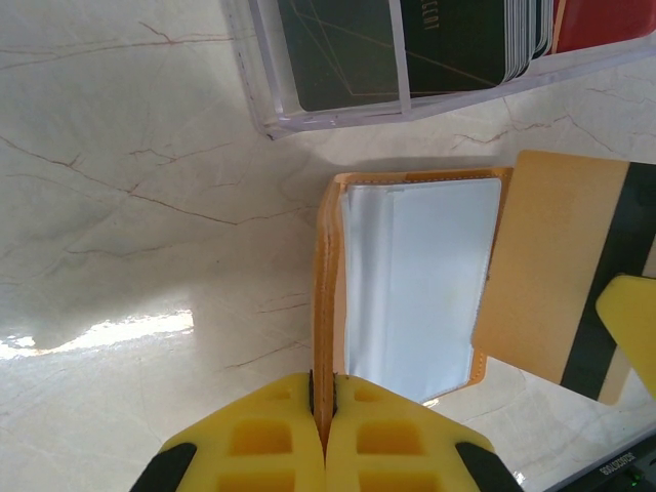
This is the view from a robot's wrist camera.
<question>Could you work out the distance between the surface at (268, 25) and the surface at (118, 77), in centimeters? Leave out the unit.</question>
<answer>4.2</answer>
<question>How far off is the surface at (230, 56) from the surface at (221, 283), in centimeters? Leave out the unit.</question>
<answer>6.5</answer>
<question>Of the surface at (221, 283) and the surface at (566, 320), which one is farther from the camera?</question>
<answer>surface at (566, 320)</answer>
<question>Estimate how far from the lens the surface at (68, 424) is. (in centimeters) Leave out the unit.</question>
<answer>11.6</answer>
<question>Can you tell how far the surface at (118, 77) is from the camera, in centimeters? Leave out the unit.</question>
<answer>9.8</answer>
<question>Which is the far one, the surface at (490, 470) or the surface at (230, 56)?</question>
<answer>surface at (230, 56)</answer>
